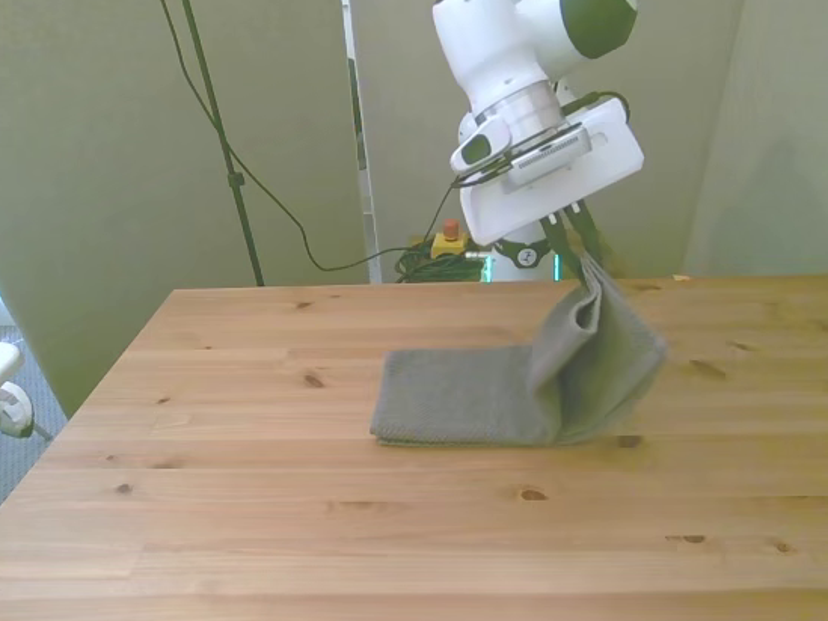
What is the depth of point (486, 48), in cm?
58.0
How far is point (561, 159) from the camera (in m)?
0.626
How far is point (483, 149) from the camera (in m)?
0.609
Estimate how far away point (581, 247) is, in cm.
64.9
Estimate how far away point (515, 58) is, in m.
0.585
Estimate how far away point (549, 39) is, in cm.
62.5
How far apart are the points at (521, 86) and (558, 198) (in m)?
0.119
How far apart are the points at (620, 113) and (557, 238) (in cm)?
14.1
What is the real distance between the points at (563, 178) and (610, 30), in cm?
15.2
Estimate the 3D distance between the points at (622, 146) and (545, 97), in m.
0.098
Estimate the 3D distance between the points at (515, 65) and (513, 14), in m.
0.050
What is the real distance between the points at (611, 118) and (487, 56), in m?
0.143
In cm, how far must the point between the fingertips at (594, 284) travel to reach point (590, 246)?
4.5
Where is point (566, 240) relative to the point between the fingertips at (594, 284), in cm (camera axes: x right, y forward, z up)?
-3.6, -1.9, 4.6
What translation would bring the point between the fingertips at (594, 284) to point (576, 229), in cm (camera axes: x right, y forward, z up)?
-2.5, -2.2, 5.7
